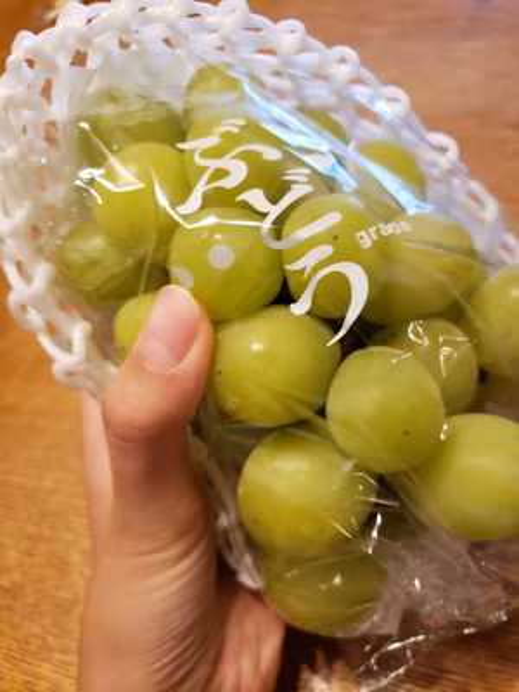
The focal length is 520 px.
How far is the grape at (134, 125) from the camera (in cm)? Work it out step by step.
Opposite edges: (76, 133), (183, 133)
True size: about 3.1 cm
Size in pixels = 183 - 76 = 107 px
Distance = focal length * true size / size in pixels = 520 * 3.1 / 107 = 15.1 cm
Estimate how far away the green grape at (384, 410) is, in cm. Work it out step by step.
Opposite edges: (384, 346), (384, 474)
True size: about 3.0 cm
Size in pixels = 474 - 346 = 128 px
Distance = focal length * true size / size in pixels = 520 * 3.0 / 128 = 12.2 cm
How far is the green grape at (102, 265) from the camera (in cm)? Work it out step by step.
Opposite edges: (65, 235), (142, 290)
True size: about 2.8 cm
Size in pixels = sqrt((142 - 65)^2 + (290 - 235)^2) = 95 px
Distance = focal length * true size / size in pixels = 520 * 2.8 / 95 = 15.3 cm
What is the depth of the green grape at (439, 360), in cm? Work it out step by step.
Opposite edges: (381, 330), (468, 408)
True size: about 3.2 cm
Size in pixels = sqrt((468 - 381)^2 + (408 - 330)^2) = 117 px
Distance = focal length * true size / size in pixels = 520 * 3.2 / 117 = 14.2 cm
